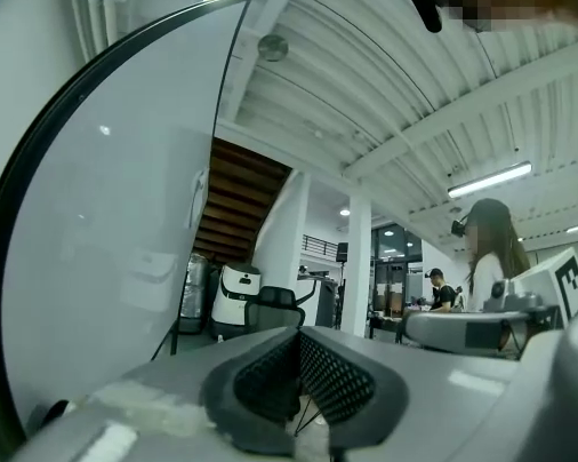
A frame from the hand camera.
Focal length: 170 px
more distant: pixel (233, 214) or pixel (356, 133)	pixel (233, 214)
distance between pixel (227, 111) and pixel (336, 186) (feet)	5
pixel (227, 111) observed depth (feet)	5
